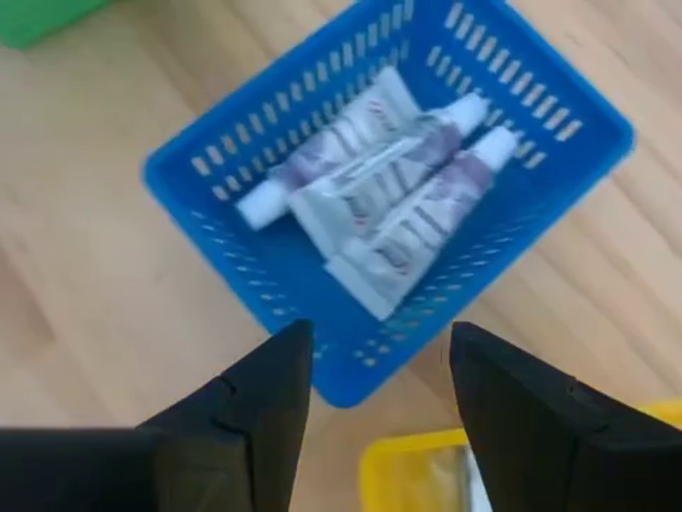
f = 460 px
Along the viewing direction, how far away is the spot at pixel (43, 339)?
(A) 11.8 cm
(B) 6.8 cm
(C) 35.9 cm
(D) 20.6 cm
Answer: (D)
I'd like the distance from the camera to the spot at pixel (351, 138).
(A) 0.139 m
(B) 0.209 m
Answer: (B)
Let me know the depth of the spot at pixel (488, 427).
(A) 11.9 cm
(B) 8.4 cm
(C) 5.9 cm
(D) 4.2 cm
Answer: (B)
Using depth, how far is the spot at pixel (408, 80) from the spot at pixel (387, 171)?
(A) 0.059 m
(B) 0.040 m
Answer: (A)
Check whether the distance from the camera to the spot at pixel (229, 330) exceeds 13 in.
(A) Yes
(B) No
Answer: (B)
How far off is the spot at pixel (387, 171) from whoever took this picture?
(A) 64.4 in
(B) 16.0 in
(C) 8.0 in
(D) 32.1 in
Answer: (C)
